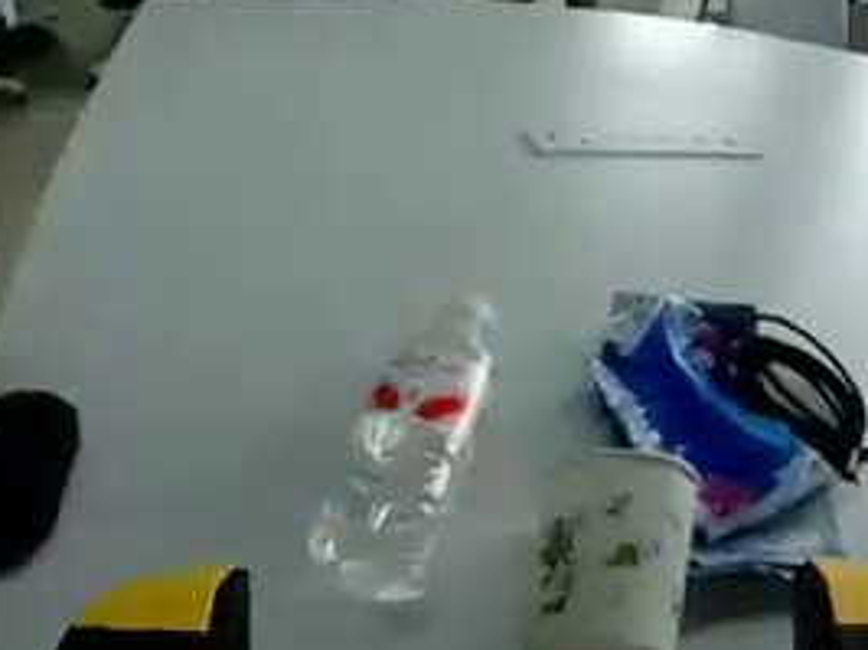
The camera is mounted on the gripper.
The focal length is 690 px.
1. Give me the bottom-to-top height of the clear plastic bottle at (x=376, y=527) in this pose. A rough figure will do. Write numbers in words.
Six centimetres.
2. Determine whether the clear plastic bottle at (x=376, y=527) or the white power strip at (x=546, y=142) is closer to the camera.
The clear plastic bottle.
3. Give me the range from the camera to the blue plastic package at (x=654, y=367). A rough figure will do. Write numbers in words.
Thirty-seven centimetres.
